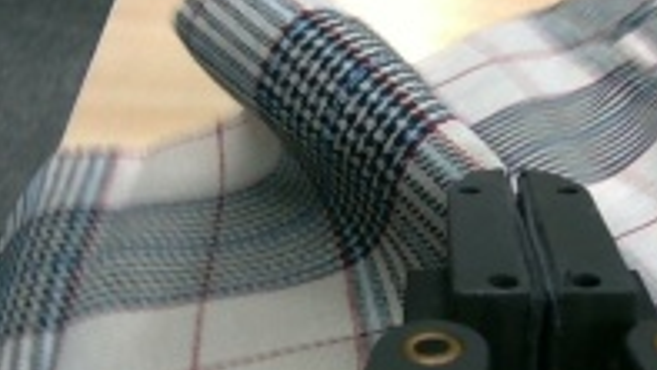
How far away from the viewer does the spot at pixel (x=468, y=311) sit (inches)? Leave out the unit. 3.1
At what distance from the camera does the spot at pixel (x=301, y=178) appear (inches)? Leave out the unit. 7.3
I'd like the distance from the camera to the cloth located at (x=315, y=81). Answer in inches. Leave out the unit. 6.2
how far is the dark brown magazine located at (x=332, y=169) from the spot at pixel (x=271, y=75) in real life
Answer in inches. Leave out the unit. dark brown magazine not visible
